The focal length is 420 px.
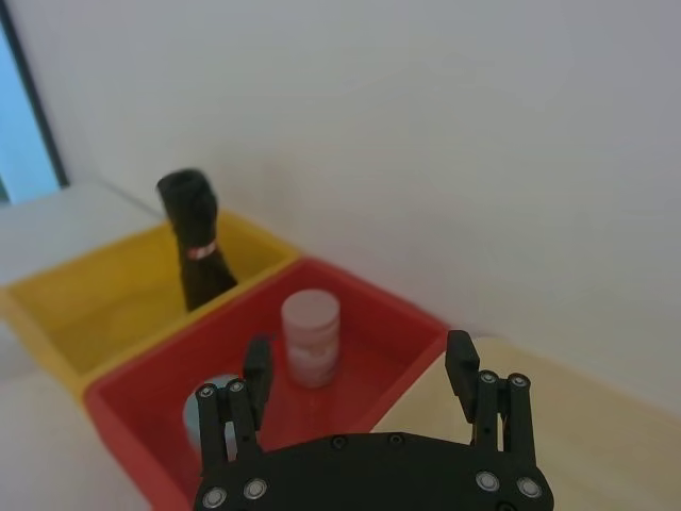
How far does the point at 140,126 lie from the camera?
22.72 inches

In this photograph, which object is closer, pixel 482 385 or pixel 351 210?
pixel 482 385

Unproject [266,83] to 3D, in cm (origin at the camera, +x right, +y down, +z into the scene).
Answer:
(-7.2, -16.3, 39.5)

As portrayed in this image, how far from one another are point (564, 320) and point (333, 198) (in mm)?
223

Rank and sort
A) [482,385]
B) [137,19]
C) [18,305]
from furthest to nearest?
1. [137,19]
2. [18,305]
3. [482,385]

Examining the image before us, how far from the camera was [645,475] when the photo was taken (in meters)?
0.301

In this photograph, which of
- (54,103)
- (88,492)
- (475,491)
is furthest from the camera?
(54,103)

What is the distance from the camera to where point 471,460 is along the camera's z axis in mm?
110

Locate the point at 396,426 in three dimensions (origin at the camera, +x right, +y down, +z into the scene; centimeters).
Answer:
(3.6, 11.6, 28.2)

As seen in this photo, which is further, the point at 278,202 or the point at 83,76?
the point at 83,76

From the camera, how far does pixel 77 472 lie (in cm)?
31.9

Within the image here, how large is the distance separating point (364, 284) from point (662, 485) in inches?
10.71

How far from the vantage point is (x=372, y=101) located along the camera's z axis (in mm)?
332

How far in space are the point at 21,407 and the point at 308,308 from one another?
268 mm

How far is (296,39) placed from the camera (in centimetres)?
35.3

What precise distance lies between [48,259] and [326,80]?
44.8cm

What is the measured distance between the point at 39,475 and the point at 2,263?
342 mm

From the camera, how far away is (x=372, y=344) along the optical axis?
0.418m

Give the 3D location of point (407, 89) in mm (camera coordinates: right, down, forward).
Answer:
(48, -123, 310)

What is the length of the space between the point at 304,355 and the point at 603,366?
229 mm

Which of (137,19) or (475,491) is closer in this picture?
(475,491)

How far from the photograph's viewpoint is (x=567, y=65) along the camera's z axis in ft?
0.789

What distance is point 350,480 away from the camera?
0.349 feet
